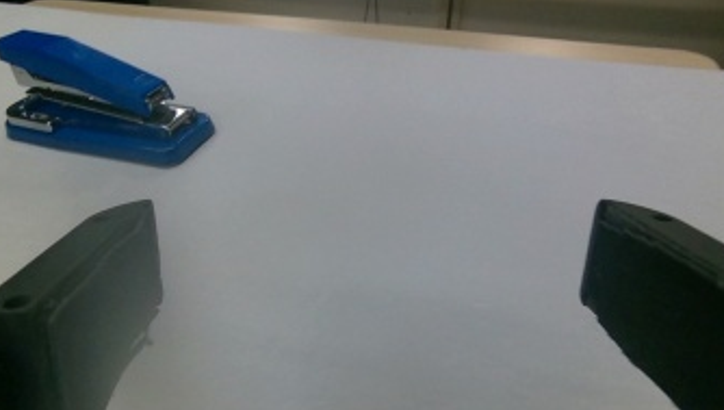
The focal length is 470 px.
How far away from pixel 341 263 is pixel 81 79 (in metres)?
0.19

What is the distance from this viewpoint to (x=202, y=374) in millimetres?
163

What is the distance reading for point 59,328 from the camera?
58mm

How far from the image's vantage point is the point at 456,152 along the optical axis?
0.888 feet

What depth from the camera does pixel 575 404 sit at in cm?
15.9

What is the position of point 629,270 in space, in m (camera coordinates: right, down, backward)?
(0.045, 0.011, -0.084)

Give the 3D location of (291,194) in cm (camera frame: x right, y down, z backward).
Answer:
(-3.7, -0.6, -24.1)

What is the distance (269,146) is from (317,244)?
0.09 m

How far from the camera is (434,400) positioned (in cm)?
15.8

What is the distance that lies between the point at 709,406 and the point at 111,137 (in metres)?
0.28

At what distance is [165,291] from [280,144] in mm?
118

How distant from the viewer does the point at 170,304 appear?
0.18 meters

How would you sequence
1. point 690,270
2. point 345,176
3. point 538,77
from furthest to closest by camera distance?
point 538,77, point 345,176, point 690,270

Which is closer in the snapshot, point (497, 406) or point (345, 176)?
point (497, 406)

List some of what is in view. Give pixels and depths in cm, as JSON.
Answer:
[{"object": "stapler", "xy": [100, 100], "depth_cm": 26.5}]

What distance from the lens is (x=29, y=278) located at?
62 mm

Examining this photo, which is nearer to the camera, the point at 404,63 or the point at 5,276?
the point at 5,276

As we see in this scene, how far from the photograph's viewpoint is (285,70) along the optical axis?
36.0 cm
